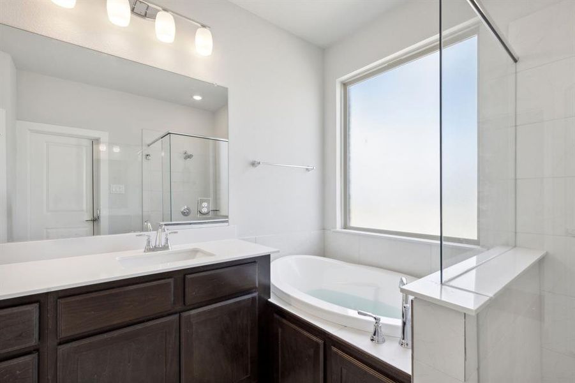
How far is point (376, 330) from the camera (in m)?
1.233
